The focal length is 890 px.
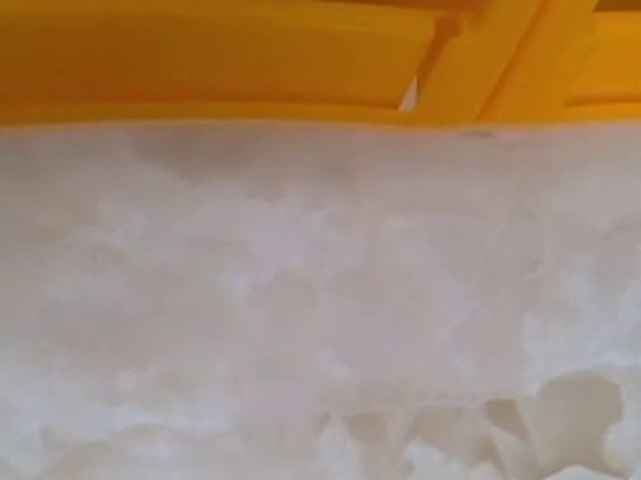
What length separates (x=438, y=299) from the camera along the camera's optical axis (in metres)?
0.218

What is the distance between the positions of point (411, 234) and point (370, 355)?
0.030m

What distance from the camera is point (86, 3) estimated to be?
14.0cm

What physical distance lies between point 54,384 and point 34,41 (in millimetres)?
78

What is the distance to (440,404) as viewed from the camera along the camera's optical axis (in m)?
0.218

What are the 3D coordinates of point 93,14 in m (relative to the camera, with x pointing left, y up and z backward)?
(0.037, 0.037, -0.140)

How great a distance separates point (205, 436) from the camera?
0.197m

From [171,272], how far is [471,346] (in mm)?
77

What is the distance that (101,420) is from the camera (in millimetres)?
188

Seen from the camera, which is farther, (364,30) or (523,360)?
(523,360)

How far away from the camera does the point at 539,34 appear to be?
169mm

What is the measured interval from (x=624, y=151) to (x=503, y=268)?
46 millimetres

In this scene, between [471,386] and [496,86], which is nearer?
[496,86]

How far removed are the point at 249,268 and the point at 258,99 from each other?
0.157 ft

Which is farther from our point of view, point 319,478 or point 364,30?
point 319,478

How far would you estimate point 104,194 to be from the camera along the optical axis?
18.8 cm

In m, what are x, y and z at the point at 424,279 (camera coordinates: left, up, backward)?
(-0.024, -0.009, -0.216)

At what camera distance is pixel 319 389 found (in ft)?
0.677

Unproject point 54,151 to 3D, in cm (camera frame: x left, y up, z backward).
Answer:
(5.7, 1.9, -18.4)

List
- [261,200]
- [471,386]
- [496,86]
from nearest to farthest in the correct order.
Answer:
1. [496,86]
2. [261,200]
3. [471,386]

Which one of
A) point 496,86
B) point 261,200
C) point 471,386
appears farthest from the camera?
point 471,386

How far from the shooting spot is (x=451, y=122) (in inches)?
7.17

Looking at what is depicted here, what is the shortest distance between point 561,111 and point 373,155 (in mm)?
44
